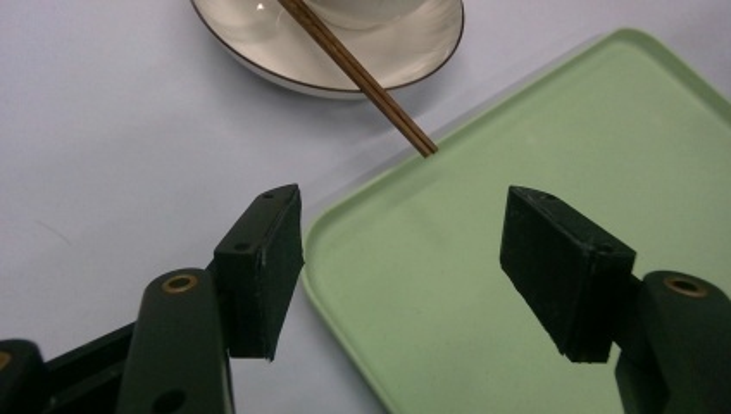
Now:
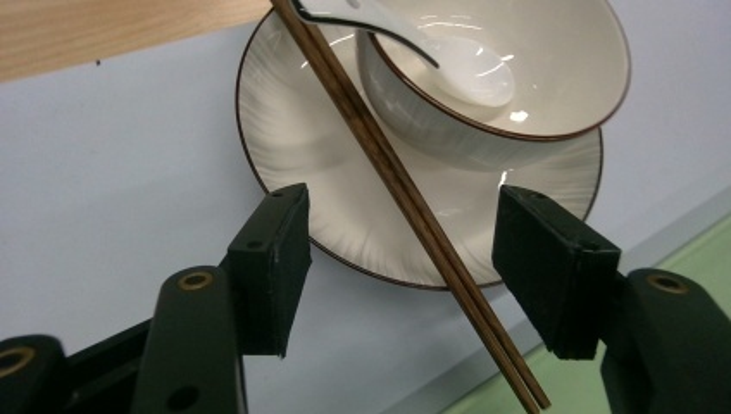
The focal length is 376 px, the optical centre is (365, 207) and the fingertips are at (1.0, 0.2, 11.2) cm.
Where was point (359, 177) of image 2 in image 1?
[291, 45]
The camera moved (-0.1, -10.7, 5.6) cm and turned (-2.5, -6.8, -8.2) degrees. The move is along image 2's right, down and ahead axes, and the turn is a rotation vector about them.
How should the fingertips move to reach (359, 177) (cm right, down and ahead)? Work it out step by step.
In image 1: (291, 45)
Lens distortion: small
Corrected for the turn = (291, 45) rotated by (2.5, 6.8, 8.2) degrees = (360, 22)
Disparity in y = 22 - 177 = -155 px
Pixels from centre = 22 - 207 = -185 px
Depth = (focal length × move down - pixels from centre × move ahead) / disparity = (376 × (-10.7) - (-185) × 5.6) / (-155) = (-4023.2 - (-1036)) / (-155) = -2987.2 / (-155) = 19.3 cm
Right of the camera = (x - centre x) × depth / focal length = (359 - 365) × 19.3 / 376 = -0.3 cm
Down from the camera = (y - centre y) × depth / focal length = (177 - 207) × 19.3 / 376 = -1.5 cm
From the fingertips = (right, down, depth) - fingertips = (-0.3, -1.5, 19.3) - (1.0, 0.2, 11.2) = (-1.3, -1.7, 8.1) cm
Would closing now pinch that exact spot? no
